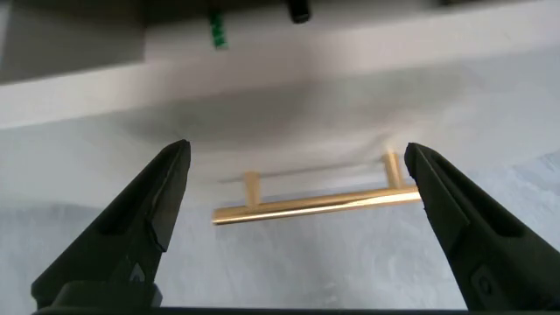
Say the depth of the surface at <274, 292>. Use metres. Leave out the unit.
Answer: 0.630
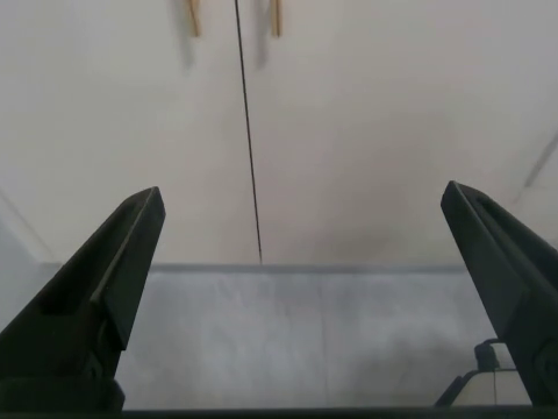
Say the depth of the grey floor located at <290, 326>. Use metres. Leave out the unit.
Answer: 0.829
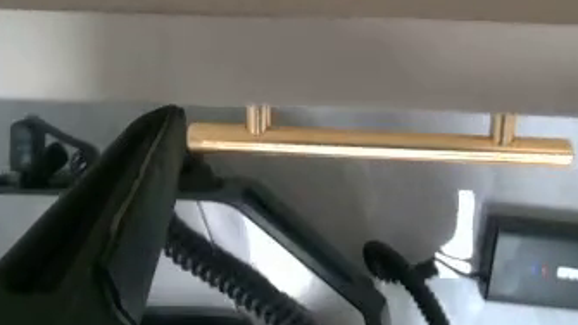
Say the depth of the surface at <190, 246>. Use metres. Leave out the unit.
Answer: 0.441
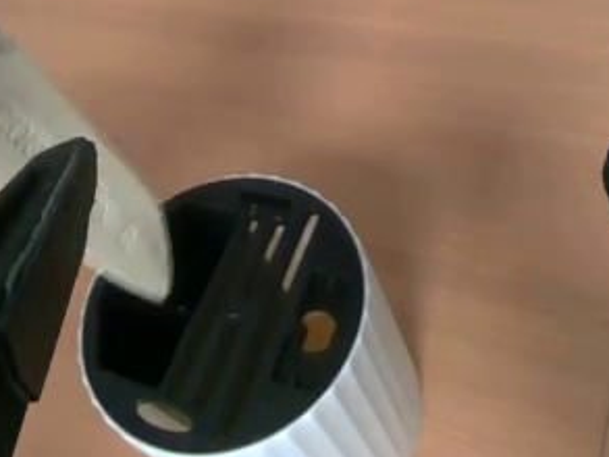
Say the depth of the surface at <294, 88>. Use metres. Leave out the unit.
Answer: 0.720
